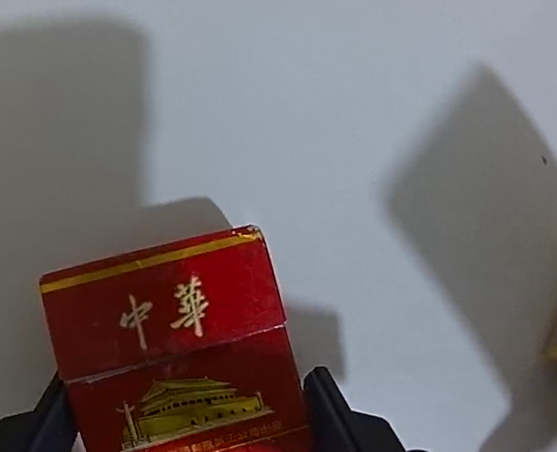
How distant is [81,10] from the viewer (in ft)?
0.447

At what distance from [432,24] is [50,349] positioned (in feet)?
0.622

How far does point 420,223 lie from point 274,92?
65mm

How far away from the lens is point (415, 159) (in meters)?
0.155

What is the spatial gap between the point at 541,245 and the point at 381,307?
0.083m

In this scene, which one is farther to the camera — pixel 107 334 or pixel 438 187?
pixel 438 187

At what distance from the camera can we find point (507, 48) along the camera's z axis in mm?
184

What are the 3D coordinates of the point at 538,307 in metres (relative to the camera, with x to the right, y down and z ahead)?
(0.107, 0.030, 0.158)

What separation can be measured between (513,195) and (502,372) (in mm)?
68

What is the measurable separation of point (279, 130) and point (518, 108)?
0.114m

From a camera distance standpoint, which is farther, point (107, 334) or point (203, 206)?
point (203, 206)

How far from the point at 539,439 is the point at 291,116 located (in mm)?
160

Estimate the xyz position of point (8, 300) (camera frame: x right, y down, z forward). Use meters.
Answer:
(-0.078, 0.021, 0.112)

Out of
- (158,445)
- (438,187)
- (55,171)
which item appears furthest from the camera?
(438,187)

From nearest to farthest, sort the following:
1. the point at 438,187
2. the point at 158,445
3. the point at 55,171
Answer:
the point at 158,445 < the point at 55,171 < the point at 438,187

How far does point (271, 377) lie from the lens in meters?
0.101

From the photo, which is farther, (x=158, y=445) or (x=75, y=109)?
(x=75, y=109)

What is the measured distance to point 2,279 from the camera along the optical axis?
0.371ft

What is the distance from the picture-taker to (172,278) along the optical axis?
98 millimetres

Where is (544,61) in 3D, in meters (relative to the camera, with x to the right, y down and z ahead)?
(0.139, -0.084, 0.191)

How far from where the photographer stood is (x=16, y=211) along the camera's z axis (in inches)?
4.65

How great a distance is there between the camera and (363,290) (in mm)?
140

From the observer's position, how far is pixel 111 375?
91 millimetres
